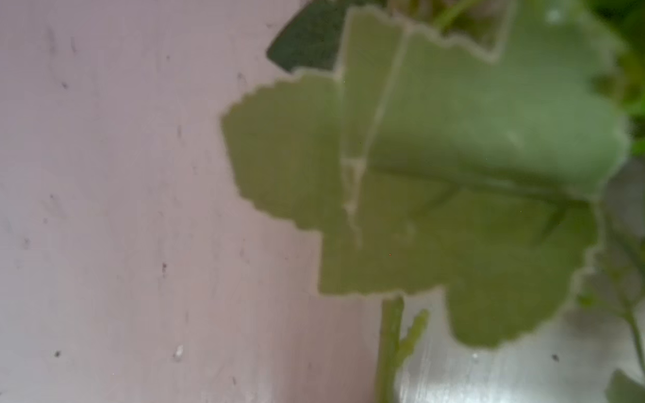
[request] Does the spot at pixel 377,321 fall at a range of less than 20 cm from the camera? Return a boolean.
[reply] True
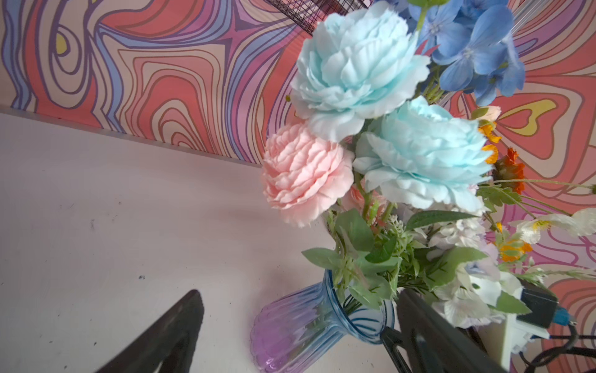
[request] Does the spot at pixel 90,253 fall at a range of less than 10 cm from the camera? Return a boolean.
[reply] False
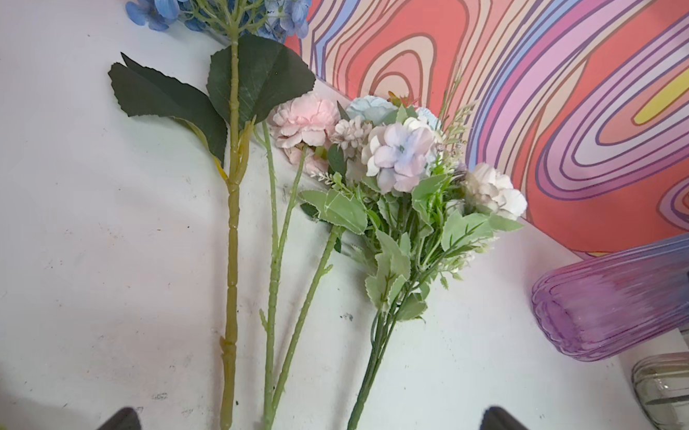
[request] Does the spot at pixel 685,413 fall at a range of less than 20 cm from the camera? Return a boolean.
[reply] False
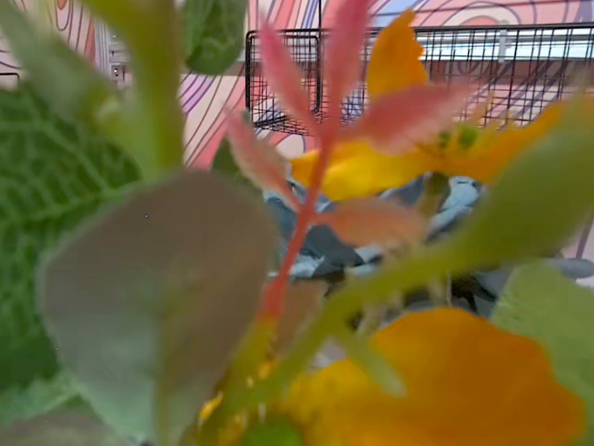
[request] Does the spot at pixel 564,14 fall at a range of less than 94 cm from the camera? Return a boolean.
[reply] True
